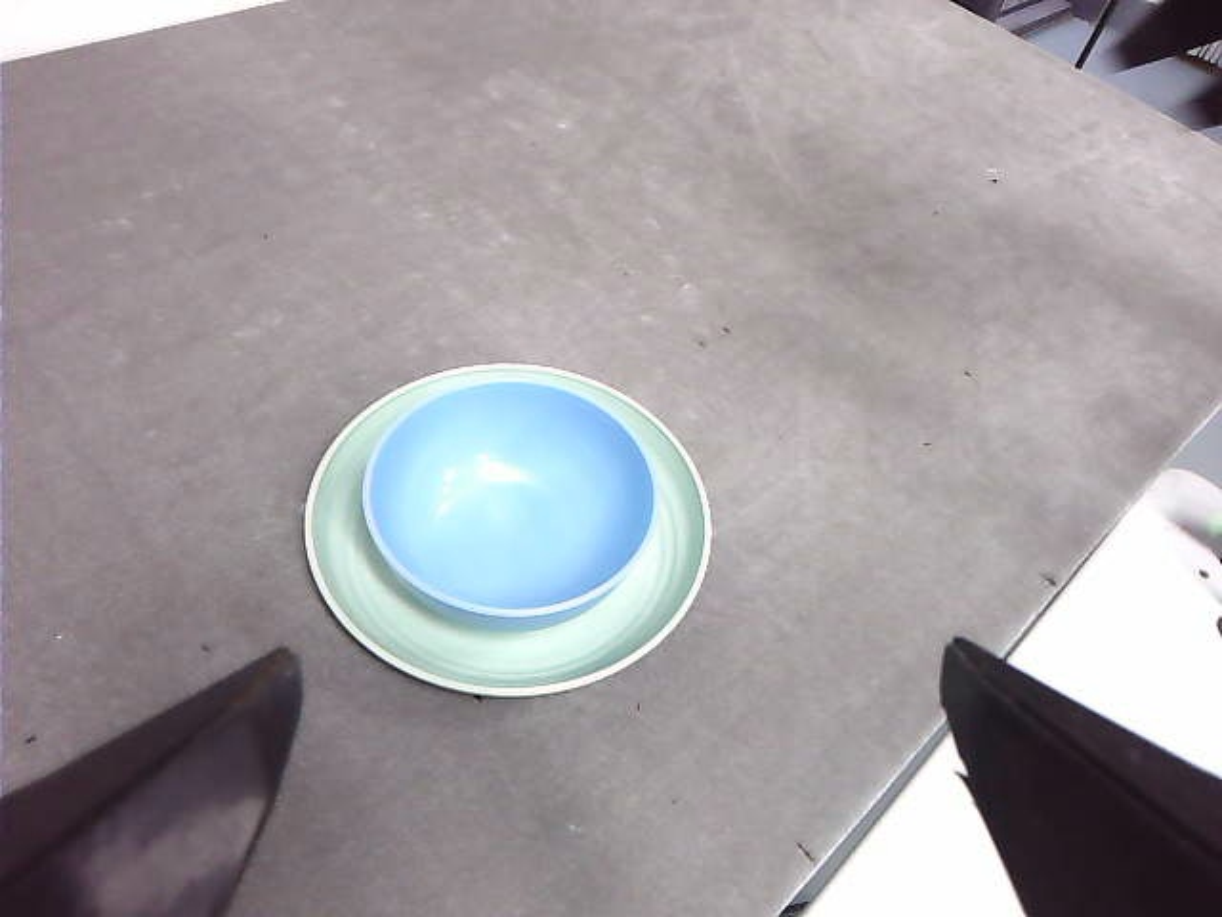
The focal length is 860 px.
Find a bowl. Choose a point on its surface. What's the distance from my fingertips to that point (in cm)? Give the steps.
Where the fingertips would meet: at (632, 667), depth ≈ 12.3 cm
Bowl: at (506, 488), depth ≈ 47.5 cm
Ahead = object depth - fingertip depth = 47.5 - 12.3 = 35.2 cm
Right of the fingertips ≈ -6.6 cm
Down from the fingertips ≈ -1.4 cm
Straight-line distance = sqrt(ahead^2 + right^2 + down^2) = sqrt(35.2^2 + (-6.6)^2 + (-1.4)^2) = 35.8 cm
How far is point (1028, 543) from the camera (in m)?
0.50
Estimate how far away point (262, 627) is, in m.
0.40
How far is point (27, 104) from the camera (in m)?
0.62
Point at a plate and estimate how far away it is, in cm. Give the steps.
Pixel: (451, 654)
Opposite edges: (306, 531), (711, 531)
Span in pixels = 711 - 306 = 405 px
Physical span ≈ 20.5 cm
Distance = focal length * physical span / span in pixels = 860 * 20.5 / 405 = 43.5 cm
